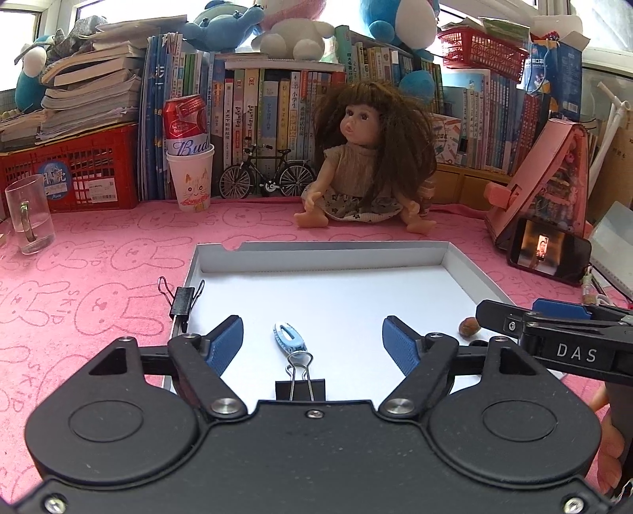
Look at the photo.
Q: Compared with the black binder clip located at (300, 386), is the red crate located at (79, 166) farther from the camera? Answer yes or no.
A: yes
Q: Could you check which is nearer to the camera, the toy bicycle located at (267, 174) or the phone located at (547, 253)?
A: The phone is the nearer one.
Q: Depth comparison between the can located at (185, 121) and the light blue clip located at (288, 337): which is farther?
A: The can is further.
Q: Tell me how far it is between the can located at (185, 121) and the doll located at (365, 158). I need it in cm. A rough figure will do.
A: Straight line: 27 cm.
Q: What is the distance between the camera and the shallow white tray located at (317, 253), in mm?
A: 315 mm, roughly.
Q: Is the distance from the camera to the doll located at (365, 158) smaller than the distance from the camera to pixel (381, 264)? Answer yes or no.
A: no
